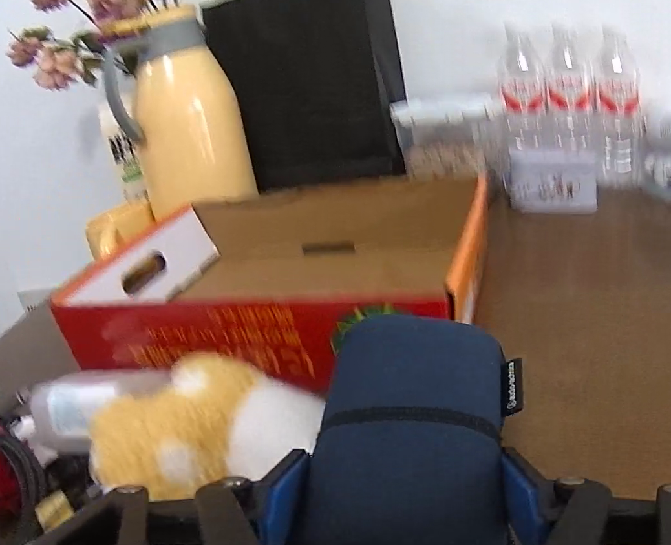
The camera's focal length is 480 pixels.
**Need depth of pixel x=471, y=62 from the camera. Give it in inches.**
23.8in

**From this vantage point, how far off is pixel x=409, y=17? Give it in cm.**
60.6cm

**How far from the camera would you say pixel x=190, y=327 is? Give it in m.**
0.299m

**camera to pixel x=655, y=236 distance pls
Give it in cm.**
41.5cm

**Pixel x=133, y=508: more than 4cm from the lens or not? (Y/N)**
Y

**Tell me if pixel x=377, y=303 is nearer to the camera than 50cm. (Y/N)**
Y

